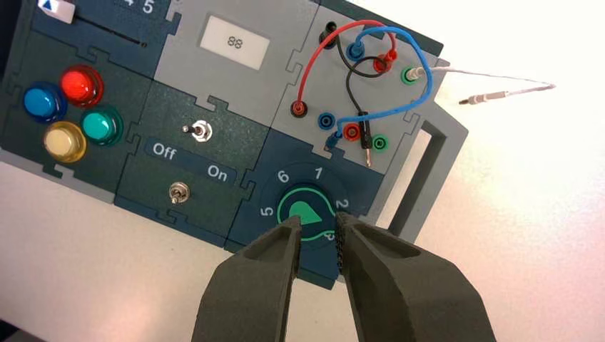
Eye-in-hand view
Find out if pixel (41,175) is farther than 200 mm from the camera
yes
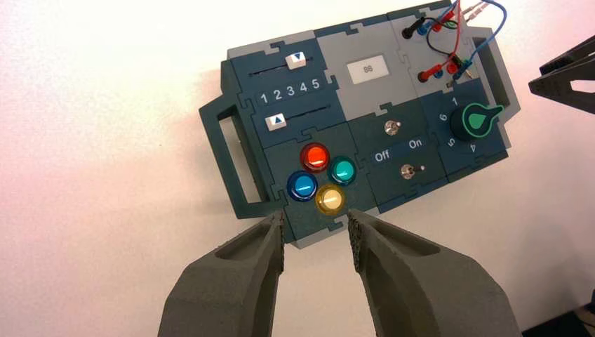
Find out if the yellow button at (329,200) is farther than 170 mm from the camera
yes
